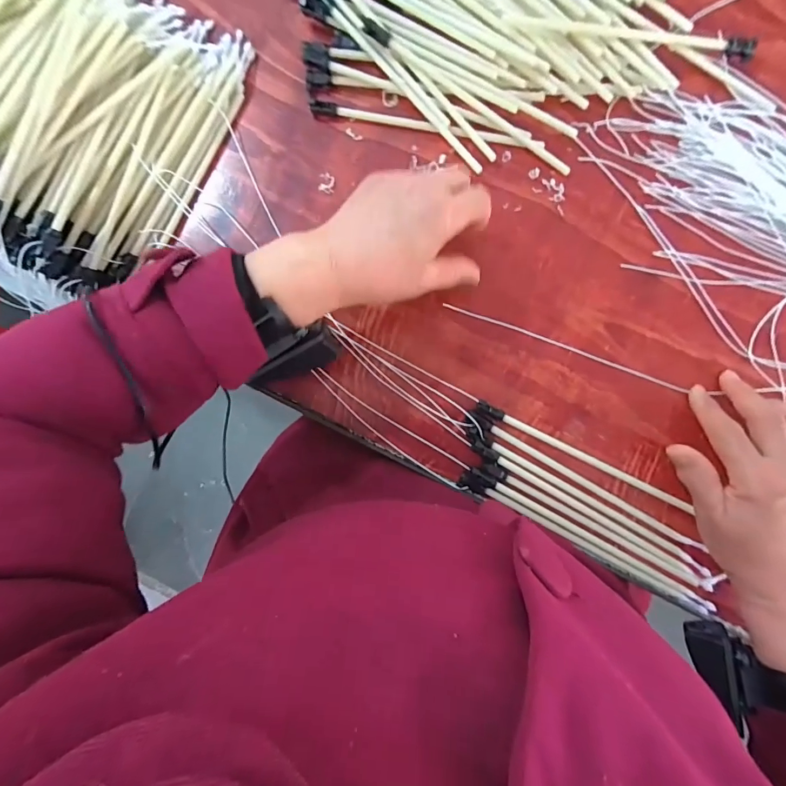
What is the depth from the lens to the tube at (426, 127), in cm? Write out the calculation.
Opposite edges: (309, 105), (521, 145)
Actual span across the line of sight ≈ 18.2 cm
Span in the image = √((521 − 309)² + (145 − 105)²) = 216 px
Focal length ≈ 420 px
Depth = focal length × actual span ÷ span in the image = 420 × 18.2 ÷ 216 = 35.4 cm
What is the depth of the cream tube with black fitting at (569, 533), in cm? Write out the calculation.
Opposite edges: (462, 473), (707, 606)
Actual span across the line of sight ≈ 23.2 cm
Span in the image = √((707 − 462)² + (606 − 473)²) = 279 px
Depth = focal length × actual span ÷ span in the image = 420 × 23.2 ÷ 279 = 34.9 cm
